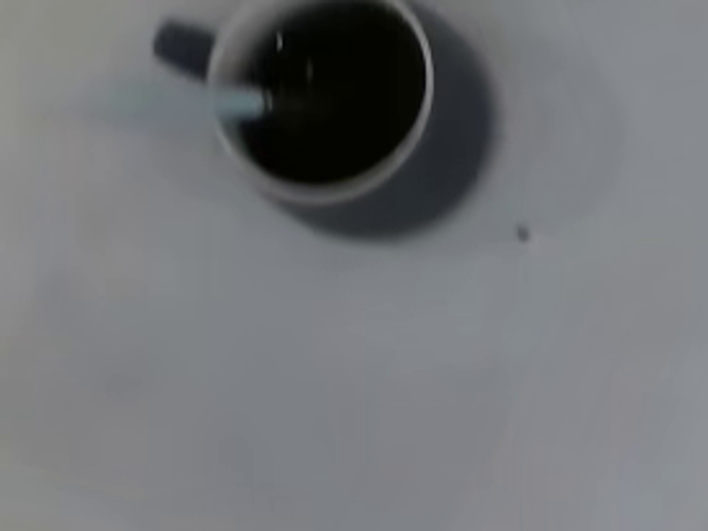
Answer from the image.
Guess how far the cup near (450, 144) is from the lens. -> 57.8 centimeters
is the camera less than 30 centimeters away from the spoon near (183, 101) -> no
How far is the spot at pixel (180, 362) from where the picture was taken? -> 62.7 centimeters
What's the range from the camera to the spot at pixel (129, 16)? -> 64.7 centimeters
